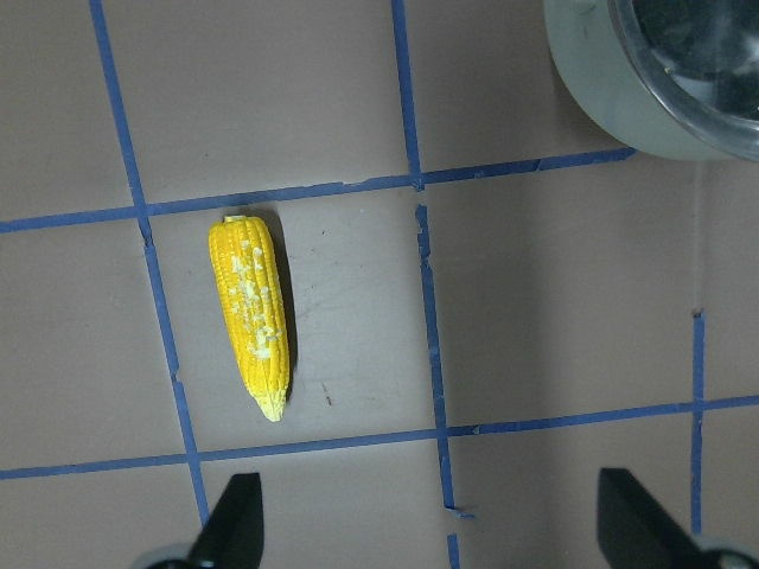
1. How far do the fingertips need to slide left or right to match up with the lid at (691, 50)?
Right by 0.212 m.
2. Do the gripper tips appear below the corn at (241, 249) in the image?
Yes.
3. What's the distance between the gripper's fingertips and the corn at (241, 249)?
Around 0.311 m.
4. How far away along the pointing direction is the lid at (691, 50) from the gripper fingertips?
Around 0.268 m.
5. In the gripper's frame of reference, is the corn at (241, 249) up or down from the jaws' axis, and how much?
Up by 0.055 m.
